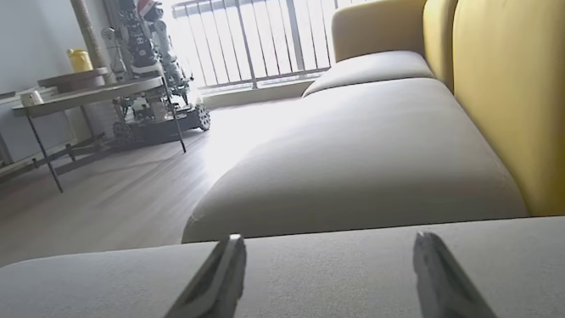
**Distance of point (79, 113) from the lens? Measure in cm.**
It's 286 cm away.

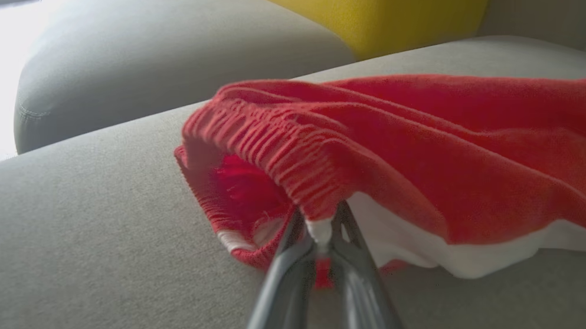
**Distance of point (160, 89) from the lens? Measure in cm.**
It's 44 cm away.

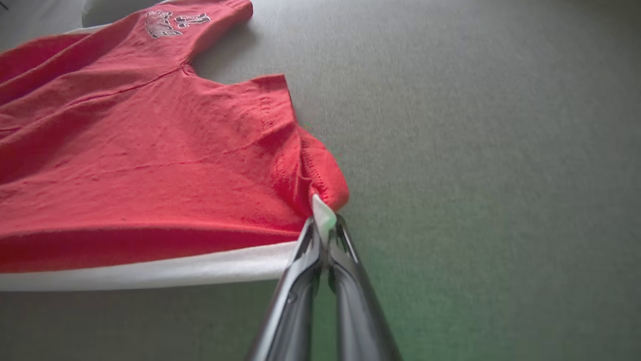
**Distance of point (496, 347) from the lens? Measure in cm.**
It's 11 cm away.

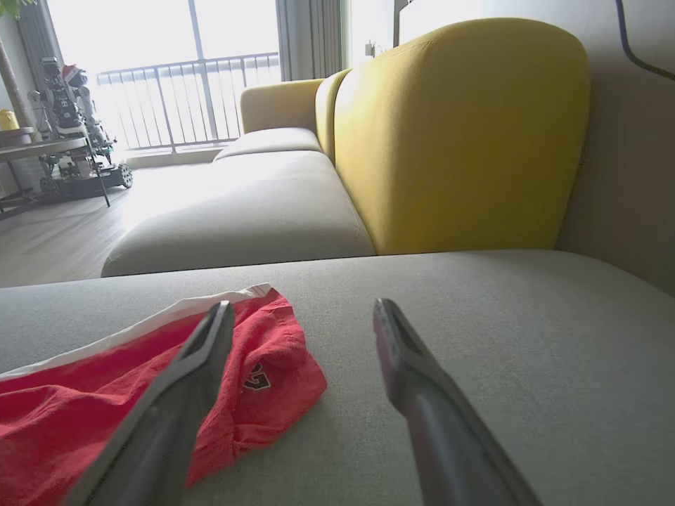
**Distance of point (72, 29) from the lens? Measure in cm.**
It's 265 cm away.

